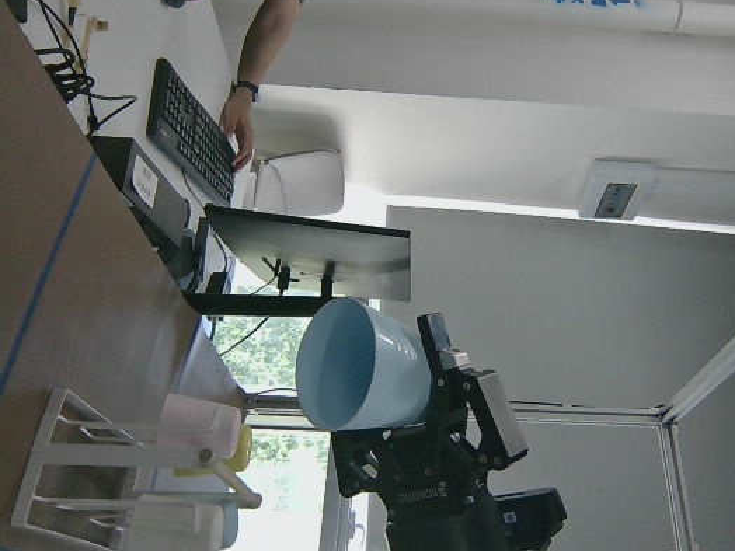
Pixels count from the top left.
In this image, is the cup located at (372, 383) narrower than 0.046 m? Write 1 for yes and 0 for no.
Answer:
0
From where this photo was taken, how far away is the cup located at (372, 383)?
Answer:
42 cm
